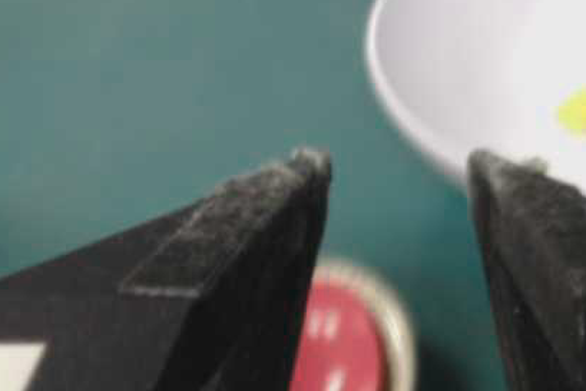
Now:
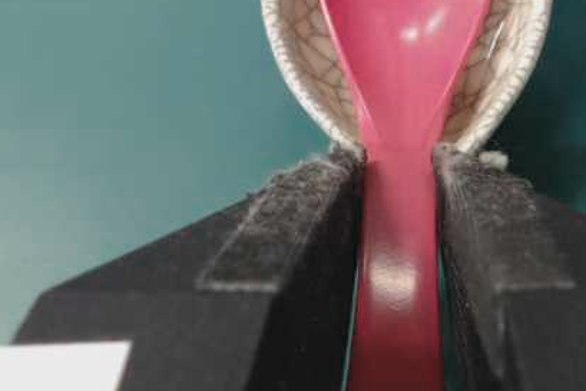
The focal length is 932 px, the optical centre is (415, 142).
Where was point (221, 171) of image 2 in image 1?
out of view
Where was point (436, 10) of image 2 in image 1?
out of view
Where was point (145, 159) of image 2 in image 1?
out of view
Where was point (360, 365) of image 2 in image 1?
out of view
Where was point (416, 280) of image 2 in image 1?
out of view
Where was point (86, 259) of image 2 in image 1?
out of view
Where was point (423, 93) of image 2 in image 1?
out of view
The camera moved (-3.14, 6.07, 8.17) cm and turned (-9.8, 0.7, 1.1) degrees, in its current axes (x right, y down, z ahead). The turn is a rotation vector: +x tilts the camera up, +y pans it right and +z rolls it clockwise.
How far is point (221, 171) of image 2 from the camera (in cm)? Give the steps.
Same point in image 1: out of view, so can't triangulate
Depth ≈ 20.6 cm
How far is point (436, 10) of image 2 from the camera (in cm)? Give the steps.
Same point in image 1: out of view, so can't triangulate
Depth ≈ 19.3 cm
